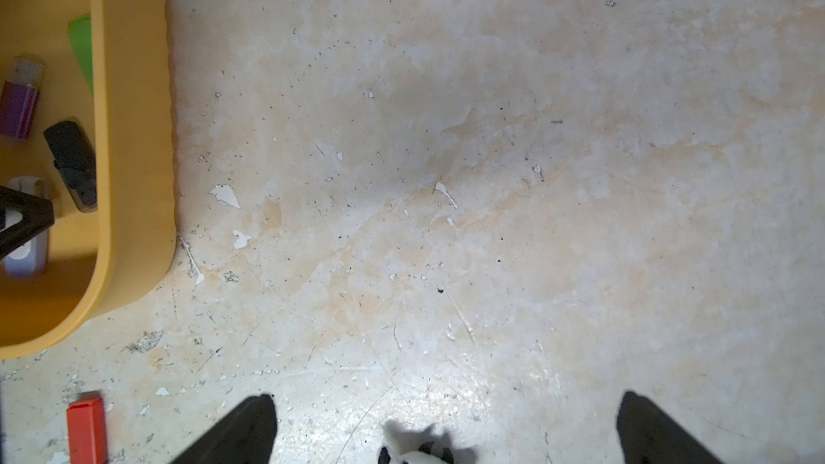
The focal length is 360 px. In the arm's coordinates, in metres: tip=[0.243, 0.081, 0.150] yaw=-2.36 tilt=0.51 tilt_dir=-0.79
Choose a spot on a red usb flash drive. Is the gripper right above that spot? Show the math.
Red usb flash drive: at (87, 434)
Spot straight below the gripper: (432, 308)
Error right in the image ≈ -0.215 m
Error up in the image ≈ -0.074 m
Image right, in the arm's axes = (cos(yaw), sin(yaw)) = (cos(-2.36), sin(-2.36)) = (-0.710, -0.704)
Image up, in the arm's axes = (-sin(yaw), cos(yaw)) = (0.704, -0.710)
Move = error right × image right + error up × image up = -0.215 × (-0.710, -0.704) + (-0.074) × (0.704, -0.710) = (0.101, 0.204) m
Target = tip + move = (0.243, 0.081) + (0.101, 0.204) = (0.344, 0.285) m
Length of the move = √(0.101² + 0.204²) = 0.228 m
Lined up (within 0.02 m)? 0.228 ≥ 0.02, so no
